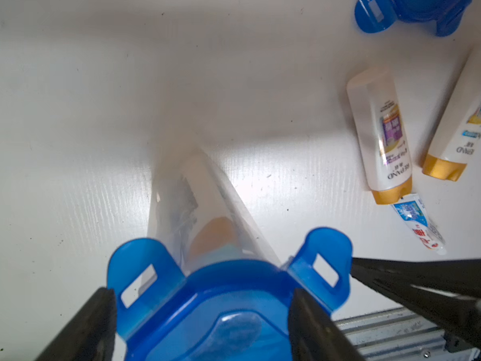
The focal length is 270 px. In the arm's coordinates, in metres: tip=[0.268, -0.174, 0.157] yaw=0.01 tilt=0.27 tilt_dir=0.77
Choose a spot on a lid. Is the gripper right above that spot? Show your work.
Lid: at (218, 318)
Going straight down, the gripper lands at: (203, 302)
Error right in the image ≈ 0.005 m
Error up in the image ≈ -0.007 m
Image right, in the arm's axes = (cos(yaw), sin(yaw)) = (cos(0.01), sin(0.01)) = (1.000, 0.010)
Image up, in the arm's axes = (-sin(yaw), cos(yaw)) = (-0.010, 1.000)
Move = error right * image right + error up * image up = 0.005 * (1.000, 0.010) + (-0.007) * (-0.010, 1.000) = (0.005, -0.007) m
Target = tip + move = (0.268, -0.174) + (0.005, -0.007) = (0.273, -0.181) m
Distance to move = sqrt(0.005^2 + (-0.007)^2) = 0.009 m
Lined up (within 0.02 m)? 0.009 < 0.02, so yes
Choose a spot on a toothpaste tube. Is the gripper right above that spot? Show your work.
Toothpaste tube: at (419, 227)
Going straight down, the gripper lands at: (203, 302)
Error right in the image ≈ 0.252 m
Error up in the image ≈ -0.075 m (as if seen from straight overhead; perspective puts the point's pixel above the landing spot)
Image right, in the arm's axes = (cos(yaw), sin(yaw)) = (cos(0.01), sin(0.01)) = (1.000, 0.010)
Image up, in the arm's axes = (-sin(yaw), cos(yaw)) = (-0.010, 1.000)
Move = error right * image right + error up * image up = 0.252 * (1.000, 0.010) + (-0.075) * (-0.010, 1.000) = (0.253, -0.072) m
Target = tip + move = (0.268, -0.174) + (0.253, -0.072) = (0.521, -0.246) m
Distance to move = sqrt(0.253^2 + (-0.072)^2) = 0.263 m
Lined up (within 0.02 m)? 0.263 >= 0.02, so no
